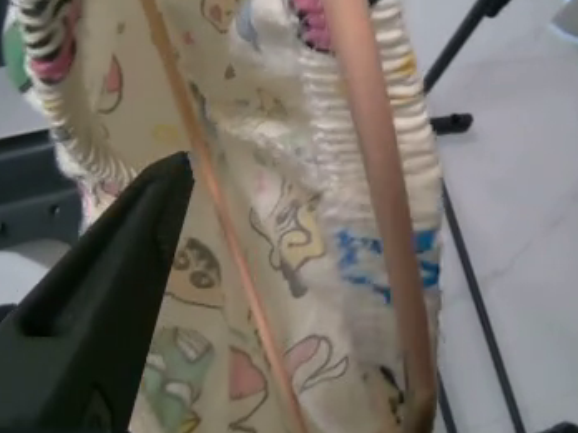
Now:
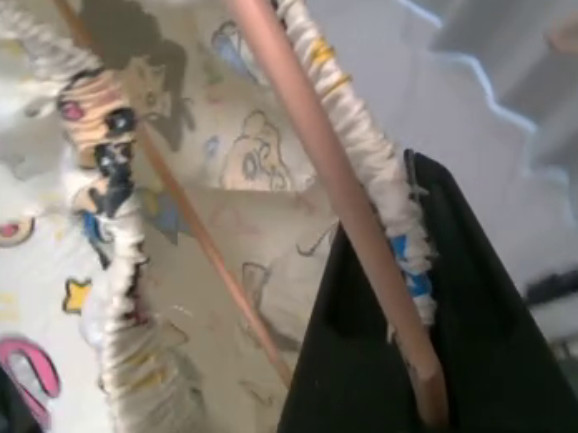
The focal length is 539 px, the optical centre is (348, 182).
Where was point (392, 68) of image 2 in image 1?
[565, 166]
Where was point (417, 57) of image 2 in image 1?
out of view
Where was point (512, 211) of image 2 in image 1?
out of view
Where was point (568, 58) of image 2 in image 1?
out of view
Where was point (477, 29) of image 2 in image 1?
out of view
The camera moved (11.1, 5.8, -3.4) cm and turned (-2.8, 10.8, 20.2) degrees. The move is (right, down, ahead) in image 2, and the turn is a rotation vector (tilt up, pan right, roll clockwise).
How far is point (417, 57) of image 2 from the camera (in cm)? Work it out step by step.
Same point in image 1: out of view, so can't triangulate
Estimated depth ≈ 144.5 cm
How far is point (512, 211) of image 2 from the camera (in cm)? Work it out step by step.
Same point in image 1: out of view, so can't triangulate
Estimated depth ≈ 133.0 cm
